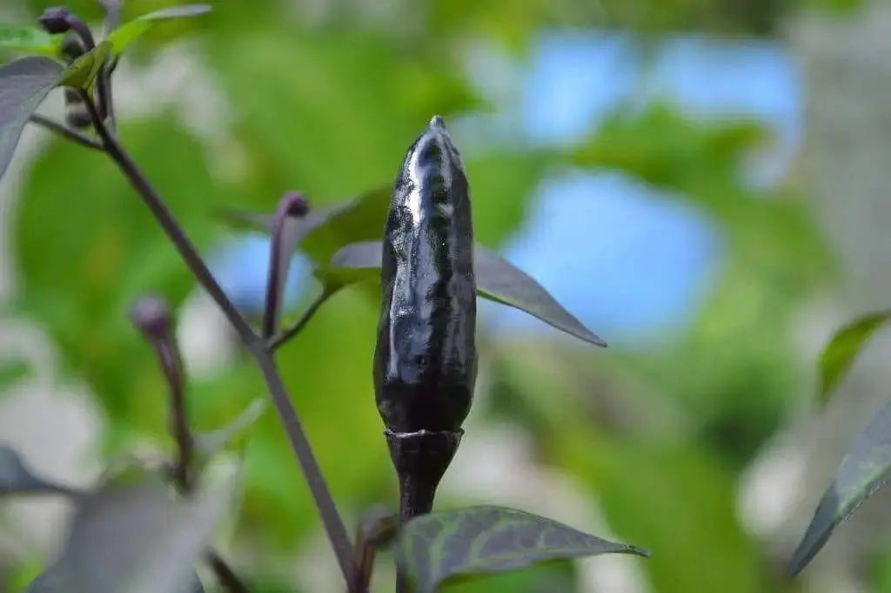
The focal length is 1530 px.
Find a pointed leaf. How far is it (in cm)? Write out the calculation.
Position in the image: (487, 285)
Opposite edges: (335, 255), (605, 343)
Span in pixels = sqrt((605 - 335)^2 + (343 - 255)^2) = 284 px
True span ≈ 3.3 cm
Depth = focal length * true span / span in pixels = 1530 * 3.3 / 284 = 17.8 cm
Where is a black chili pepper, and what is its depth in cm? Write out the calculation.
Position in the image: (428, 316)
Opposite edges: (420, 512), (435, 119)
Span in pixels = sqrt((435 - 420)^2 + (512 - 119)^2) = 393 px
True span ≈ 4.1 cm
Depth = focal length * true span / span in pixels = 1530 * 4.1 / 393 = 16.0 cm
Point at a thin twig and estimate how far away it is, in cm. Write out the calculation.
Position in the image: (247, 339)
Opposite edges: (86, 97), (350, 575)
Span in pixels = sqrt((350 - 86)^2 + (575 - 97)^2) = 546 px
True span ≈ 6.3 cm
Depth = focal length * true span / span in pixels = 1530 * 6.3 / 546 = 17.7 cm
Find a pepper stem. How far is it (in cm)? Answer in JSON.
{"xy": [420, 467], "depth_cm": 16.2}
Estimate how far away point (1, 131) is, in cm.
15.3
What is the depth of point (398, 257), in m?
0.16
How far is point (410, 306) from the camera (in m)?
0.16
